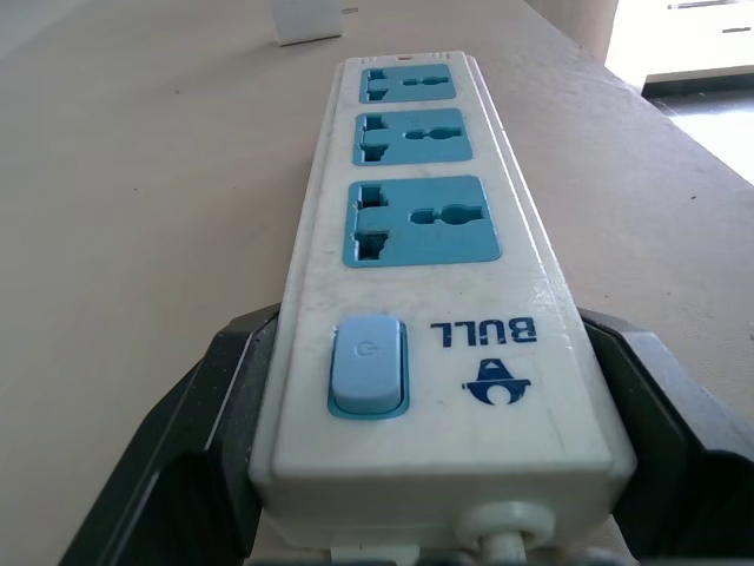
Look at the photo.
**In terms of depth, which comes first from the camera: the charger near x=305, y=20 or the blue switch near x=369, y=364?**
The blue switch

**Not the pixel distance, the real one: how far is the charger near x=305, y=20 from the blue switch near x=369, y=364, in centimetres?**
29.8 cm

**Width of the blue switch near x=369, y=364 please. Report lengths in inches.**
0.5 in

